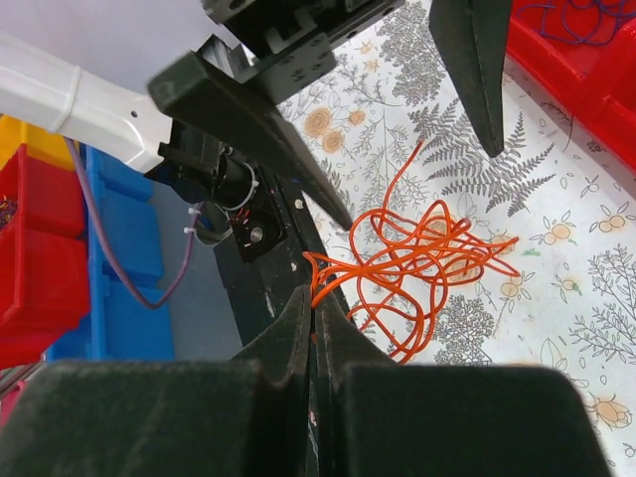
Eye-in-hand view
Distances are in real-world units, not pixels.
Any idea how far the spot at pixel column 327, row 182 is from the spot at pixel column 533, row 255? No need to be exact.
Somewhere around 22 centimetres.
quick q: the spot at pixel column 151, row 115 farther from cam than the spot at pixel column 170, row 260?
No
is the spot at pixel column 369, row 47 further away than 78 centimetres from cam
No
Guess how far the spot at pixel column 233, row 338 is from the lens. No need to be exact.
47 centimetres or so.
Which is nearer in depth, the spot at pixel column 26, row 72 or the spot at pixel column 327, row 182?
The closer one is the spot at pixel column 327, row 182.
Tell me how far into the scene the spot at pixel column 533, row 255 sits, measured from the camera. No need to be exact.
The depth is 32 centimetres.
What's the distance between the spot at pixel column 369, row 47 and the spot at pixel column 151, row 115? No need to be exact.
Around 27 centimetres, point to point.
